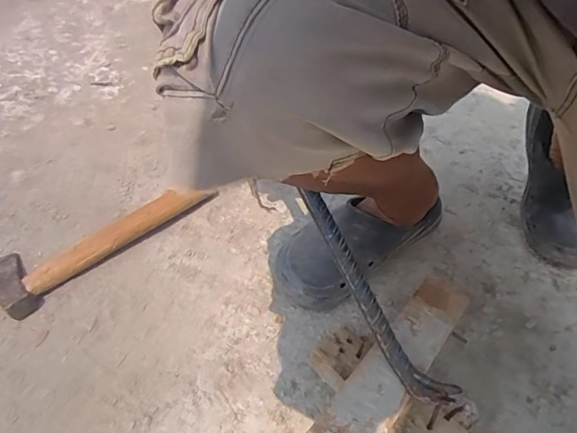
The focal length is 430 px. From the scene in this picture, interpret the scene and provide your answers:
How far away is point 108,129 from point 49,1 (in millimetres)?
654

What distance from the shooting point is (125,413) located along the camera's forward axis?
437 mm

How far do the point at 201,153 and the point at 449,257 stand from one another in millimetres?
488

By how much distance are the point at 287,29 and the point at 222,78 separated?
0.120 ft

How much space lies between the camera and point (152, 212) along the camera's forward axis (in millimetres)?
603

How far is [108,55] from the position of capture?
0.97 metres

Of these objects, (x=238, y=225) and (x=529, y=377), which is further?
(x=238, y=225)

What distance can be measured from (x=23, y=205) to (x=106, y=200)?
0.13 metres

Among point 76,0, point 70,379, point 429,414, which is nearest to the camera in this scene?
point 429,414

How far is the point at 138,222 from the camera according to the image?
1.940 feet

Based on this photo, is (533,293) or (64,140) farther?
(64,140)

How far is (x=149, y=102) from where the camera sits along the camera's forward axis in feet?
2.78

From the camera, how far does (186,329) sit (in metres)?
0.51

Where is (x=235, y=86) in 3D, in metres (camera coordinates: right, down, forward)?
(-0.025, -0.060, 0.202)

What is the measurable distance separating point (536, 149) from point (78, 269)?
65.4 cm

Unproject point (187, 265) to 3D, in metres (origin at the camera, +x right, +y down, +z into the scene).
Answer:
(-0.141, 0.068, 0.584)

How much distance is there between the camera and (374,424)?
373mm

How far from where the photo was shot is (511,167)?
0.76 metres

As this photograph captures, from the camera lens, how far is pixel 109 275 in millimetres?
561

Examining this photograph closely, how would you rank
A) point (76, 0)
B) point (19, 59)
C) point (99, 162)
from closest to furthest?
point (99, 162) < point (19, 59) < point (76, 0)

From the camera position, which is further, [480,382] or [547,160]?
[547,160]

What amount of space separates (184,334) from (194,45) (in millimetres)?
389

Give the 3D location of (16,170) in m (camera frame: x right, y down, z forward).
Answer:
(-0.453, -0.076, 0.688)
